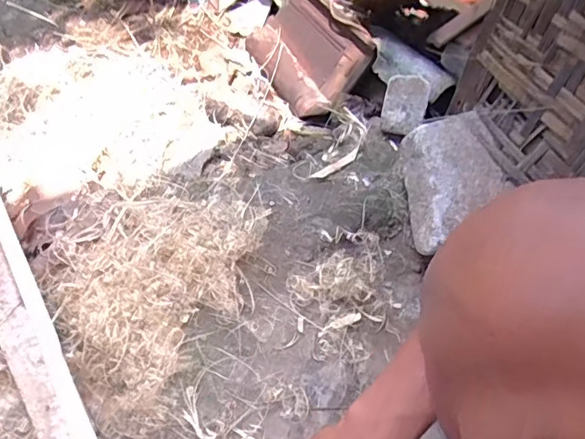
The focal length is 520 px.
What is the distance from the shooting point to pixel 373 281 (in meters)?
0.763

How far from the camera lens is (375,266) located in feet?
2.552

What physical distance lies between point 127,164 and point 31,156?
16.8cm

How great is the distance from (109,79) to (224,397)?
0.696 m

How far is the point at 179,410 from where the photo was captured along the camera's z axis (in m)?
0.627

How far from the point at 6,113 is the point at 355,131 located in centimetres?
64.8

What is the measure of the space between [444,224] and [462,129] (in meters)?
0.167

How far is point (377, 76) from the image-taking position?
993 mm

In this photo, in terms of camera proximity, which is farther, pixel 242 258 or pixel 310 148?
pixel 310 148

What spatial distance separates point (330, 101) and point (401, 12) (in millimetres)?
258

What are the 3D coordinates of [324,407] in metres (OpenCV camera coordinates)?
(0.040, 0.236, 0.655)

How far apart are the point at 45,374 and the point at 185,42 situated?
2.546 ft

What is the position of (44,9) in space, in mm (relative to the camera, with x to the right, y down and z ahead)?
(-552, -467, 1118)

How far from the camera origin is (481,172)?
30.84 inches

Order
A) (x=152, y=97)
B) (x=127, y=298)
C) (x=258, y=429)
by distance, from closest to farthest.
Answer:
(x=258, y=429)
(x=127, y=298)
(x=152, y=97)

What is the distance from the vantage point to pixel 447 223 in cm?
75.2

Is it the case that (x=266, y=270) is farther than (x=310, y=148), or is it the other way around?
(x=310, y=148)

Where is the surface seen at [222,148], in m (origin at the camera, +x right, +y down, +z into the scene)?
(-0.129, -0.131, 0.944)

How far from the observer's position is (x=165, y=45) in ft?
3.631

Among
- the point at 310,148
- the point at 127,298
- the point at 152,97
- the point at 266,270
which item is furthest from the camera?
the point at 152,97

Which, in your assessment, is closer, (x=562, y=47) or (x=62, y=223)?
(x=562, y=47)

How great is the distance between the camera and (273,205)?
0.850 m

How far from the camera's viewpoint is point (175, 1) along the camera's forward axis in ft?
3.902
